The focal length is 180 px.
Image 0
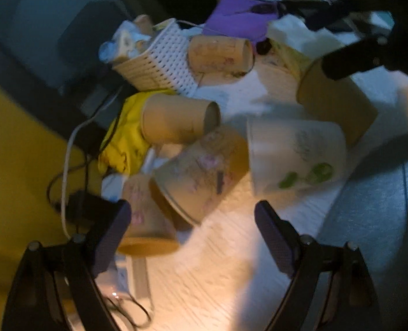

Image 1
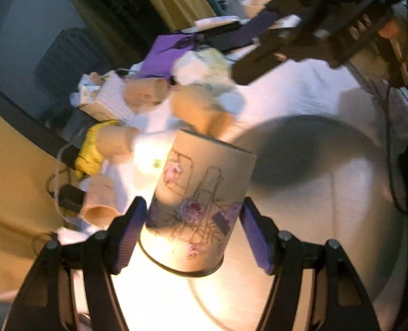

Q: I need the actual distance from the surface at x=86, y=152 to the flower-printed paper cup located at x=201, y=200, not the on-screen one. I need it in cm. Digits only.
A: 35.4
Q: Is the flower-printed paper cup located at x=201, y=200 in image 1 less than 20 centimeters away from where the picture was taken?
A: Yes.
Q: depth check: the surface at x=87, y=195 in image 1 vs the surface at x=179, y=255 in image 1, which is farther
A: surface at x=87, y=195 in image 1
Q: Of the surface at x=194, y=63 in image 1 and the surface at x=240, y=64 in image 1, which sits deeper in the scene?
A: surface at x=194, y=63 in image 1
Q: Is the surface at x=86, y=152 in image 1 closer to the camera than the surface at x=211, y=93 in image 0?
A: No.
